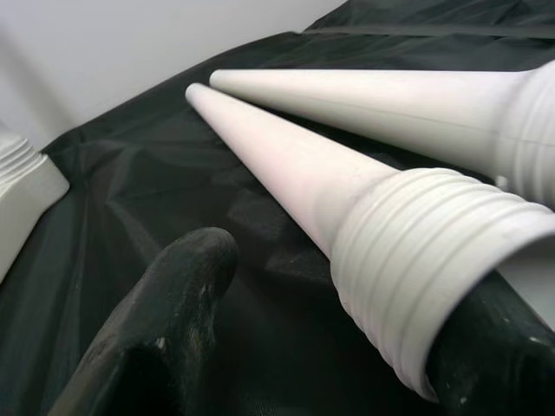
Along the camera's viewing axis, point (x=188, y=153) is 24.2 centimeters out.
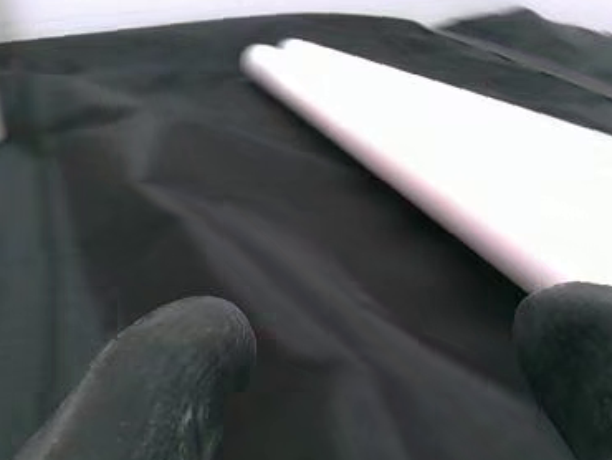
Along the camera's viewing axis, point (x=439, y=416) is 16.8 centimeters out.
